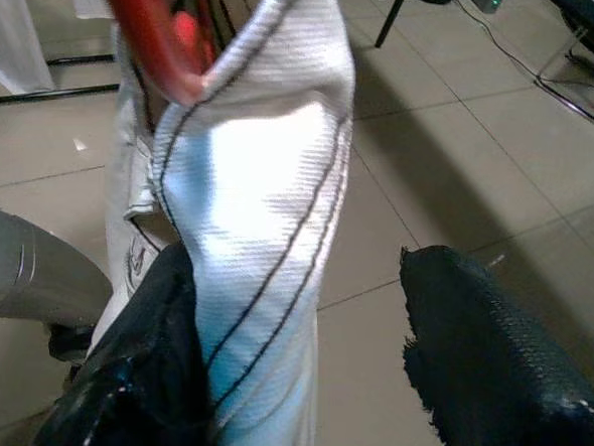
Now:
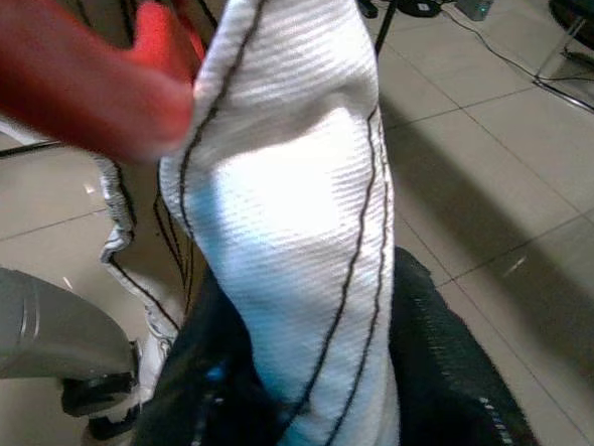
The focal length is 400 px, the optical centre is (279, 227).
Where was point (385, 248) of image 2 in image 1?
moved
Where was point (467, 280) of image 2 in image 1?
hidden
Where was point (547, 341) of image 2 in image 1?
hidden
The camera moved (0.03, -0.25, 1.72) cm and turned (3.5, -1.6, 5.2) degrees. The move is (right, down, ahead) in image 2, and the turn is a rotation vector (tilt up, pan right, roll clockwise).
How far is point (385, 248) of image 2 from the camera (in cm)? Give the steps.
Same point in image 1: it moved, so can't triangulate
Depth ≈ 6.2 cm
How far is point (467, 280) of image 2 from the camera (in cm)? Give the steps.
Same point in image 1: hidden, so can't triangulate
Depth ≈ 100.7 cm
